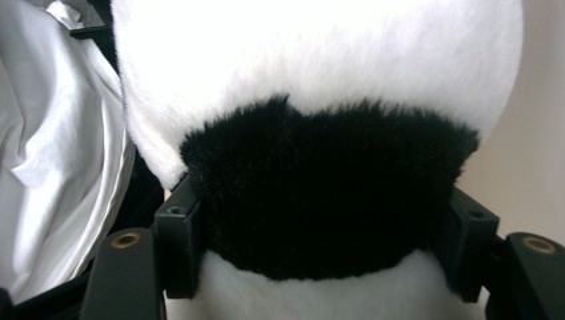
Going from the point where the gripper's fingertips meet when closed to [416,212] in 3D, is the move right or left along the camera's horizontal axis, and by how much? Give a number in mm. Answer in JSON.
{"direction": "right", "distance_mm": 25}

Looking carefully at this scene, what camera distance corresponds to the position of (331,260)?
0.239 ft

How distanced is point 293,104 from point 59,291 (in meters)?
0.059

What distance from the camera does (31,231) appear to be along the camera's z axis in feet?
0.823

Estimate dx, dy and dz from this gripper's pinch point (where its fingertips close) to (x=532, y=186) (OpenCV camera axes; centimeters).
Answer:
(18.1, 1.3, 10.6)

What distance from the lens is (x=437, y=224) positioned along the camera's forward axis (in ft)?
0.249

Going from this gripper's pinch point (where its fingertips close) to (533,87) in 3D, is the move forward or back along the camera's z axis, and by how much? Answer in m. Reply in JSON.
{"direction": "forward", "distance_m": 0.116}

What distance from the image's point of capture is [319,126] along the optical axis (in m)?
0.064

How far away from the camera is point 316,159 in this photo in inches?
2.58

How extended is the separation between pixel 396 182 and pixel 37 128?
0.307 meters

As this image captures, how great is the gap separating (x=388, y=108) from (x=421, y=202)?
26 millimetres

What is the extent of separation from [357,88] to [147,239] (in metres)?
0.056

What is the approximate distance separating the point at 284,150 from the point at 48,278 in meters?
0.325

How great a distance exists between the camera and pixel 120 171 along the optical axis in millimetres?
298

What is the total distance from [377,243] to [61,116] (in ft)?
0.981

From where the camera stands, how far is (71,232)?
27.7 cm

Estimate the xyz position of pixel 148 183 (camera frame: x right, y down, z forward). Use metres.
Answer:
(-0.156, 0.027, 0.336)

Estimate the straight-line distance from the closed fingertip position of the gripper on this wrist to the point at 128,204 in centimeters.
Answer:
28.4

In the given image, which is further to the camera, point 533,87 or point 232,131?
point 533,87

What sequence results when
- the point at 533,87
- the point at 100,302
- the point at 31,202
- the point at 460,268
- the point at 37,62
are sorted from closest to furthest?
1. the point at 100,302
2. the point at 460,268
3. the point at 533,87
4. the point at 31,202
5. the point at 37,62

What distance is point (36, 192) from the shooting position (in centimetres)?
24.8

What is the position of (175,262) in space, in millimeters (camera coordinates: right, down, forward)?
(-26, 25, 70)

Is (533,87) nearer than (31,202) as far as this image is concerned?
Yes

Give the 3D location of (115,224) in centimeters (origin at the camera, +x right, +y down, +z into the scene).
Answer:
(-18.4, 7.1, 31.7)

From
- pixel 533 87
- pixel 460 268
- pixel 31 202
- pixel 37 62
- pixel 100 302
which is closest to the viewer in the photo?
pixel 100 302

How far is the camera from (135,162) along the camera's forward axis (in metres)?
0.329

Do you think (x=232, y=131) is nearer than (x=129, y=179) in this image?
Yes
